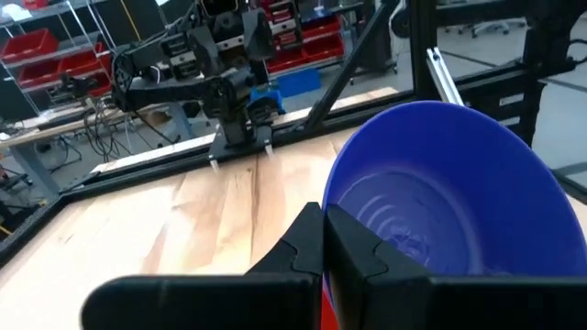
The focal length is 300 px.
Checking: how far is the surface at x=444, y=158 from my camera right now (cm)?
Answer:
approx. 14.4 centimeters
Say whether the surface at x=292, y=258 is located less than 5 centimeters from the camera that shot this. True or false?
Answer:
false
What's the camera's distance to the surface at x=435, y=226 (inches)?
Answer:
approx. 5.7 inches
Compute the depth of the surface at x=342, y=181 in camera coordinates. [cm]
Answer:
approx. 13.0 centimeters
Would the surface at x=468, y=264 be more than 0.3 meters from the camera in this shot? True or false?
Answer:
false
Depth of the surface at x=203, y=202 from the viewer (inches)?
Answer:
approx. 18.4 inches
